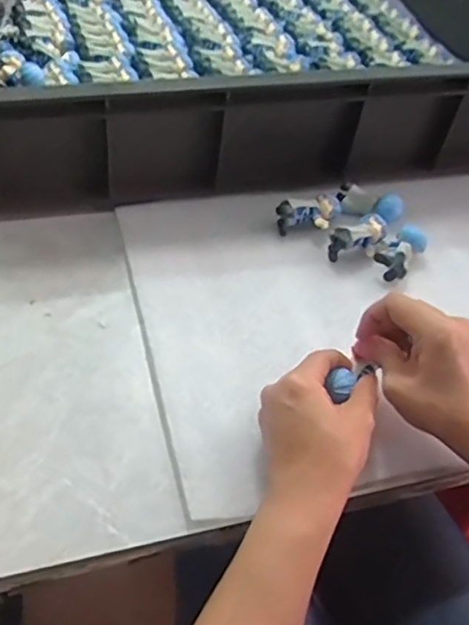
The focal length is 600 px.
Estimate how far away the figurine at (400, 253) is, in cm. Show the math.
Edge pixels: (376, 262), (422, 231)
True size ≈ 5.1 cm
Apparent size = √((422 - 376)² + (262 - 231)²) = 55 px
Depth = focal length · true size / apparent size = 600 · 5.1 / 55 = 55.6 cm
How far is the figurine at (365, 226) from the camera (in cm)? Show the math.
Edge pixels: (328, 258), (404, 207)
True size ≈ 8.5 cm
Apparent size = √((404 - 328)² + (258 - 207)²) = 92 px
Depth = focal length · true size / apparent size = 600 · 8.5 / 92 = 55.4 cm
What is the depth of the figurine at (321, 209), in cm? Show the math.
Edge pixels: (276, 224), (381, 196)
True size ≈ 10.4 cm
Apparent size = √((381 - 276)² + (224 - 196)²) = 109 px
Depth = focal length · true size / apparent size = 600 · 10.4 / 109 = 57.2 cm
